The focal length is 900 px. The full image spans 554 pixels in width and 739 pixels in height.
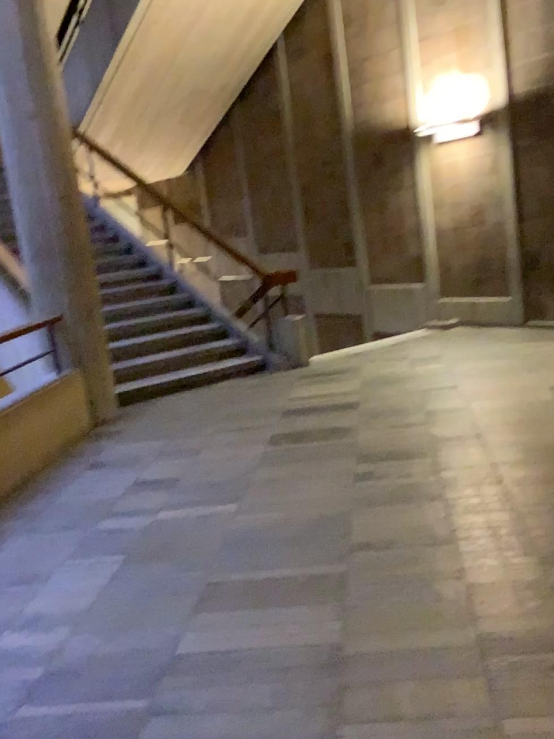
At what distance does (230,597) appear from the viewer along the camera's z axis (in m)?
3.50

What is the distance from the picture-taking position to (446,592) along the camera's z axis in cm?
329

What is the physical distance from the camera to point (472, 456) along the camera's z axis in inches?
189

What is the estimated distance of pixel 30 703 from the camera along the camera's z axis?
2.89 metres

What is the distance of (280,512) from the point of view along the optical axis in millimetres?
4338

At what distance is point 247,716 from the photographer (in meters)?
2.65

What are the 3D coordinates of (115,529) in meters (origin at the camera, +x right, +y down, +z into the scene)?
(-0.79, 0.79, 4.43)

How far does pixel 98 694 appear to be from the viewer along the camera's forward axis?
9.49 ft

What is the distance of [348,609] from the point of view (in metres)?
3.26

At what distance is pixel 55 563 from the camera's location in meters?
4.11
